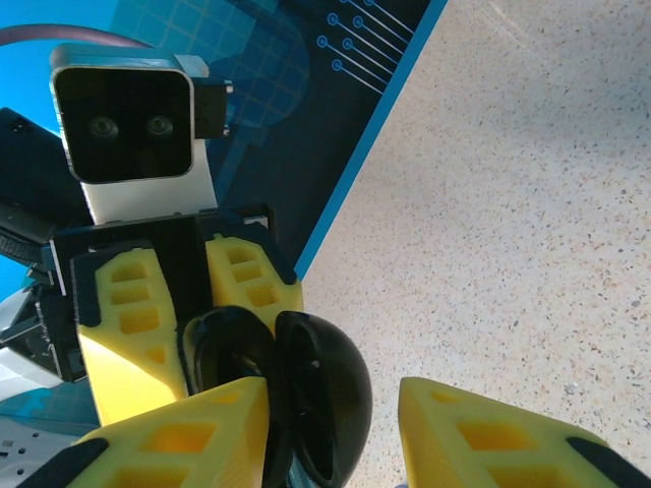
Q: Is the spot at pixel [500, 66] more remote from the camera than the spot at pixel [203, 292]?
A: yes
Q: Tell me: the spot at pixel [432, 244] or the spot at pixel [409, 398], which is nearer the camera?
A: spot at pixel [409, 398]
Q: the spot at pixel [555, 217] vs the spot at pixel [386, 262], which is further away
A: spot at pixel [386, 262]
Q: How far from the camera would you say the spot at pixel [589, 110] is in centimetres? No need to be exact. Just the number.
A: 33
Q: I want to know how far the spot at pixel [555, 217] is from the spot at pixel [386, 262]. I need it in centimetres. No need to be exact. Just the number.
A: 22
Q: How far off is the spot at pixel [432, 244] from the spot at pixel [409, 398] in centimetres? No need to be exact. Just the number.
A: 38
